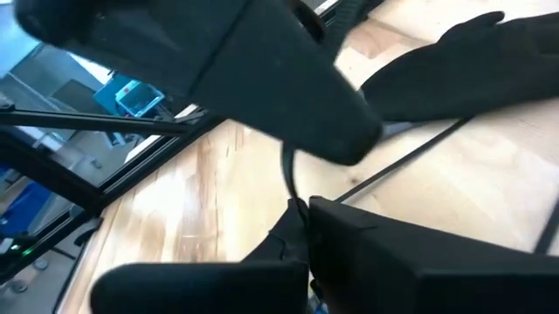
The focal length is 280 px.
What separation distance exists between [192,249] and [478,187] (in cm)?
25.0

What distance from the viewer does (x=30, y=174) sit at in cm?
44.0

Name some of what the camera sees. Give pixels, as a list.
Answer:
- thin black ziptie (289, 174)

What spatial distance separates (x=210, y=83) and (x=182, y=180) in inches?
14.41

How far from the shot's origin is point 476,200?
0.533 ft

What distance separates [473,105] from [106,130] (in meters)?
0.470

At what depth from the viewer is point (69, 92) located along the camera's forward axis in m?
2.544

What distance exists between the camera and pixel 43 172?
0.447 meters

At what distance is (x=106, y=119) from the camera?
1.406 ft

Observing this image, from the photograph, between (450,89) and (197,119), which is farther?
(197,119)

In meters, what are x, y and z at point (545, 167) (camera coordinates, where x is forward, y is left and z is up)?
(0.153, -0.145, -0.005)

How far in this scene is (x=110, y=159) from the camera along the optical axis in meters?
3.209

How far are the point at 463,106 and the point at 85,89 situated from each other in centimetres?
322.7

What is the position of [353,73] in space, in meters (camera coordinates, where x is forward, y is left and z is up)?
(0.328, -0.085, 0.099)

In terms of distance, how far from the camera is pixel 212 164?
383 mm

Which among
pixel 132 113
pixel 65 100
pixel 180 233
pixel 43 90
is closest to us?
pixel 180 233

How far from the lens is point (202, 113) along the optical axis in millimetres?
461

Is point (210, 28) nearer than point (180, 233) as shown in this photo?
Yes
